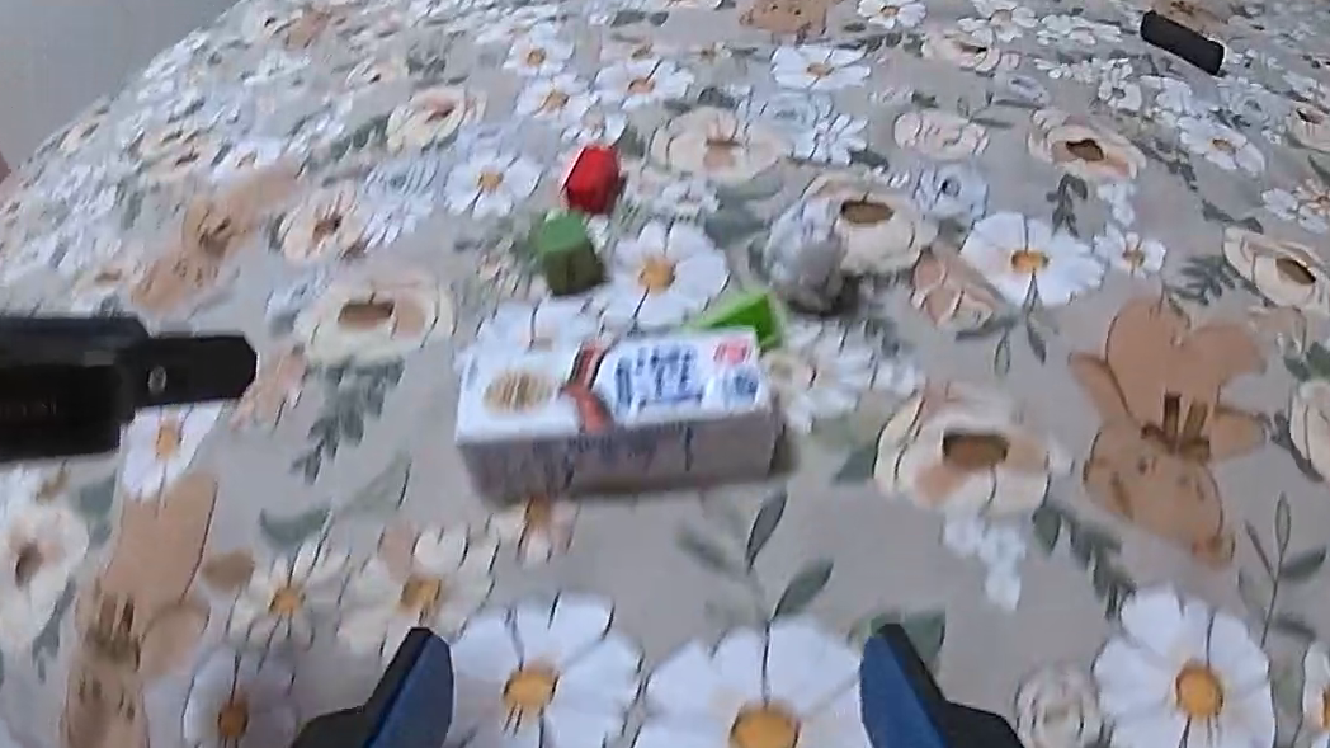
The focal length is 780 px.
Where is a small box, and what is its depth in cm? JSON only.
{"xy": [678, 408], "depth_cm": 28.5}
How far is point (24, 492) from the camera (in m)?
0.351
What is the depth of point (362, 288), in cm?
41.3
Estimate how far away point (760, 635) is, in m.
0.253
